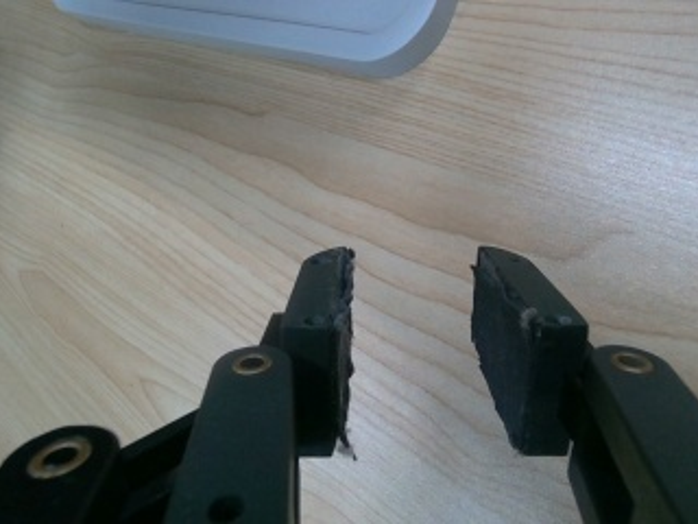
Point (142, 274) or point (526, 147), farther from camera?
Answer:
Point (142, 274).
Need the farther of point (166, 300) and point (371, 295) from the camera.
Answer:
Point (166, 300).
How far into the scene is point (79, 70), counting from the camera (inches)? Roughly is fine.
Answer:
10 inches.
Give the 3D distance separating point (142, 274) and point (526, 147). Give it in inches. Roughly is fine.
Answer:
7 inches.
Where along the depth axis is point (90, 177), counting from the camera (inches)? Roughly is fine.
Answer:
10 inches.
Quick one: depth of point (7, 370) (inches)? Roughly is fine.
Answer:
11 inches.
